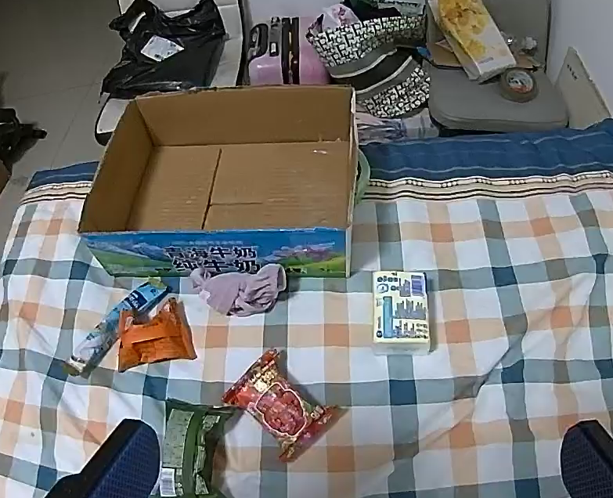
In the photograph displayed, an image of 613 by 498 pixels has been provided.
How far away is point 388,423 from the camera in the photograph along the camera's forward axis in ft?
1.638

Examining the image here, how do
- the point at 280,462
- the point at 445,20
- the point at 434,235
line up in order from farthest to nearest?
the point at 445,20 > the point at 434,235 > the point at 280,462

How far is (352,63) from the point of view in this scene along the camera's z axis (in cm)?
121.7

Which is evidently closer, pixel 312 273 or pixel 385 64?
pixel 312 273

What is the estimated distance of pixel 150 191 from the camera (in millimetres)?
710

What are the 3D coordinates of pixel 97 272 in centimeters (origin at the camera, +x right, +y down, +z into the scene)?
(-29.5, 2.9, 63.5)

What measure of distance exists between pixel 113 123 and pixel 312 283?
38.72 inches

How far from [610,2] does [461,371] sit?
103.9cm

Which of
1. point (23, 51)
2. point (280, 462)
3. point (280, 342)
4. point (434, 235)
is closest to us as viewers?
point (280, 462)

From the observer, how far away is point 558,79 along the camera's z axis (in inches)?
50.05

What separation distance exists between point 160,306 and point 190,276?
63 mm

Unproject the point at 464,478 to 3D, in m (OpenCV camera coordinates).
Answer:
(0.168, 0.247, 0.460)

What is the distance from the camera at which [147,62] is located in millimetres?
1328

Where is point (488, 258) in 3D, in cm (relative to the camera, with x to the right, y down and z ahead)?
(23.6, 1.1, 59.9)

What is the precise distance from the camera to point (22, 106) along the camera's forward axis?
2.150 m

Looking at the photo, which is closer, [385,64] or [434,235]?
[434,235]

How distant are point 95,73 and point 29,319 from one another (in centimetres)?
203.5

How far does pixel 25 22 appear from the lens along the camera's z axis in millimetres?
2762

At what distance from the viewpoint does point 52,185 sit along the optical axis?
74.6 cm

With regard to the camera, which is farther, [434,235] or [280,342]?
[434,235]

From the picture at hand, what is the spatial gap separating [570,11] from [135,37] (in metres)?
1.313

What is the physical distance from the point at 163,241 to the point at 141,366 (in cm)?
15.4

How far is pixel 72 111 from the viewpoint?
206.0 centimetres
